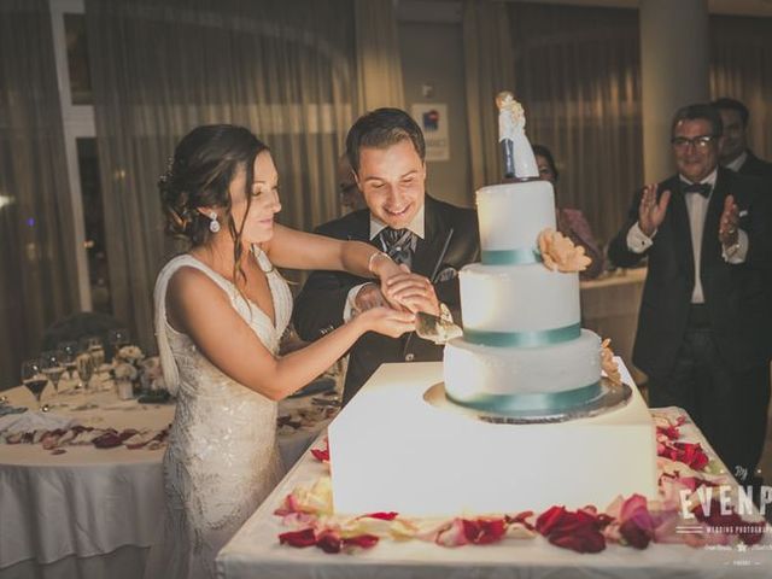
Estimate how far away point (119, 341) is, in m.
4.209
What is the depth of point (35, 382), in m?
3.510
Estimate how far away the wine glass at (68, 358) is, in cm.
390.8
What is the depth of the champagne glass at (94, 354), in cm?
396.9
